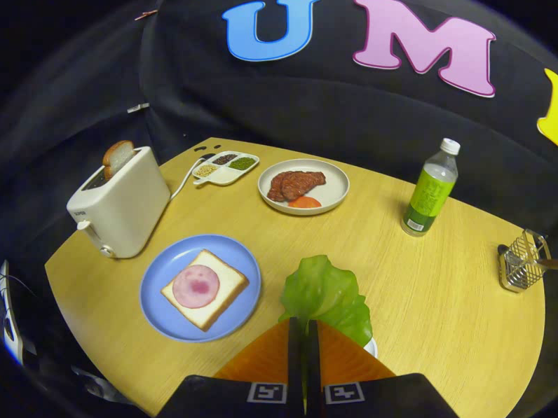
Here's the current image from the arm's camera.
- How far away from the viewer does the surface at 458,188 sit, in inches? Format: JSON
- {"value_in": 20.6}
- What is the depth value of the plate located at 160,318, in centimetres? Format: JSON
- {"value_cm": 27.7}
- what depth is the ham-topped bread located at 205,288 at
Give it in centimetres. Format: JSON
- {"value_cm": 30.6}
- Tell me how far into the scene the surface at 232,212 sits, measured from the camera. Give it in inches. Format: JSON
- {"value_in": 18.8}
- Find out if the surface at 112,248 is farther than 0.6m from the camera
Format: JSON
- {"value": false}
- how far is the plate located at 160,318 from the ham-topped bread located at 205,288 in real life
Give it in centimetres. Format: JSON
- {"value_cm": 9.5}
